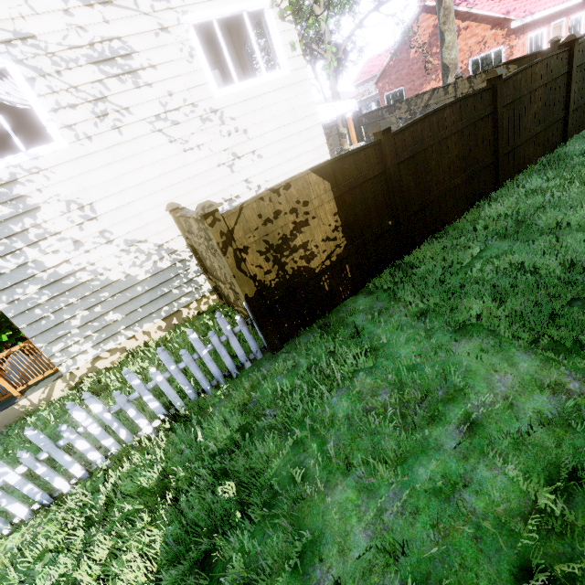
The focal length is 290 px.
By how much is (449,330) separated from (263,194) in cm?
317

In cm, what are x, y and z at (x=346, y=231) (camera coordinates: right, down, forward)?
(94, -105, 507)

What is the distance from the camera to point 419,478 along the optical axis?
103 inches

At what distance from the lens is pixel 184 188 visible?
251 inches

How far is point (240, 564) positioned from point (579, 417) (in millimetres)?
3228

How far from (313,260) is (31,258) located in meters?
5.16

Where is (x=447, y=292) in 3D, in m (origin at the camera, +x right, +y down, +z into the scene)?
(2.40, 0.01, 4.53)

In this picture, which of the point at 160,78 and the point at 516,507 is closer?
the point at 516,507

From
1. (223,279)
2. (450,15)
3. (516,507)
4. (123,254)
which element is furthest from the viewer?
(450,15)

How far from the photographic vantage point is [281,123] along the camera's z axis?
7121 mm

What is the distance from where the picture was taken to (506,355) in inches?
132

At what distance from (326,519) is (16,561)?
3622 millimetres

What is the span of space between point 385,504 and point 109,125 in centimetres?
715

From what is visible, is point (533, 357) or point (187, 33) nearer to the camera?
point (533, 357)

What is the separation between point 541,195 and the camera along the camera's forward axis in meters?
5.97

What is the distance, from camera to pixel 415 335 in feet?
13.5

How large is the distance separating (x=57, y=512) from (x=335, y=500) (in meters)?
3.36

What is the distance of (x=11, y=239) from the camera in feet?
17.0

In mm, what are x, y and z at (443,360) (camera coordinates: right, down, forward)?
(1842, 829, 3562)

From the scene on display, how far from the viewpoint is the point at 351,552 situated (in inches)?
92.4

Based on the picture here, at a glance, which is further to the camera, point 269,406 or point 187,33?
point 187,33

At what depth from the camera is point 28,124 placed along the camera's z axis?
7434mm

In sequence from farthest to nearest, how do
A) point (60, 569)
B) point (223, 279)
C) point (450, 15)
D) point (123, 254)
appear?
point (450, 15) > point (123, 254) > point (223, 279) > point (60, 569)
